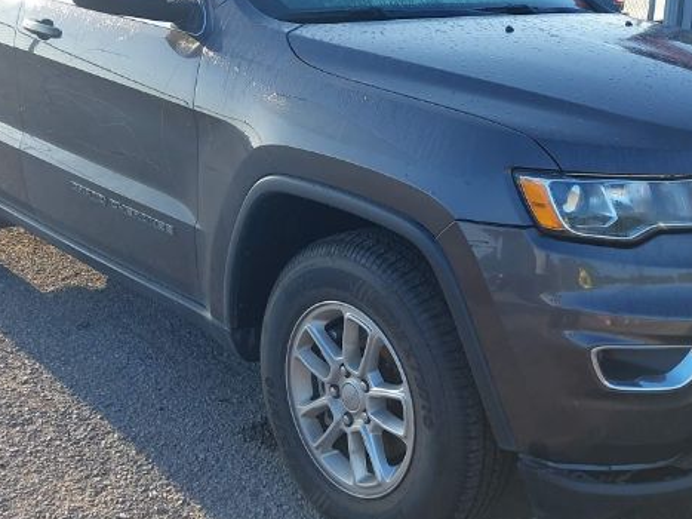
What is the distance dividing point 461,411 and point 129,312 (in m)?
2.47

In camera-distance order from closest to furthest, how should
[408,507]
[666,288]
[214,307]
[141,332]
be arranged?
[666,288], [408,507], [214,307], [141,332]

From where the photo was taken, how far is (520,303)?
2181mm

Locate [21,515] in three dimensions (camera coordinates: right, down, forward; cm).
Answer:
(-92, 73, 298)

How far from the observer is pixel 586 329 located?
213 cm

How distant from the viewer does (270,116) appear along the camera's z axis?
8.99 feet

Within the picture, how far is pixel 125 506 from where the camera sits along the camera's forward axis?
119 inches

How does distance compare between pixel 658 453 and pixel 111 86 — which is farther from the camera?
pixel 111 86

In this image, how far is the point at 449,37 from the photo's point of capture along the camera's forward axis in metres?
2.83

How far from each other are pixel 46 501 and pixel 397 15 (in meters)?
1.81

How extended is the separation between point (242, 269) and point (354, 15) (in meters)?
0.85

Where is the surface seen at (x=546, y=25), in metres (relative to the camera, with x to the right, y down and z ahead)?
(0.65, -0.76, 3.17)

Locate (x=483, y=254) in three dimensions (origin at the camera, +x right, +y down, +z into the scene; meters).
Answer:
(0.31, -0.01, 2.22)

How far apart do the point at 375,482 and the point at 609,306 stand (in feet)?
2.96

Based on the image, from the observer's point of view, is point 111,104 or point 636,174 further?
point 111,104

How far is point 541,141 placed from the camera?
2.21 metres

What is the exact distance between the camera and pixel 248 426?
3.51 m

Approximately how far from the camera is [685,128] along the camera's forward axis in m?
2.26

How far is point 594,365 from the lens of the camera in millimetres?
2152

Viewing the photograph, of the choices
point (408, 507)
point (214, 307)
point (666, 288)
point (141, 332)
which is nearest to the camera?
point (666, 288)

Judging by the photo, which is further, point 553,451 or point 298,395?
point 298,395

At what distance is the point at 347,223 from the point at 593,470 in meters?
1.00

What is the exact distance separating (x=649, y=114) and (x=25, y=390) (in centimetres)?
250
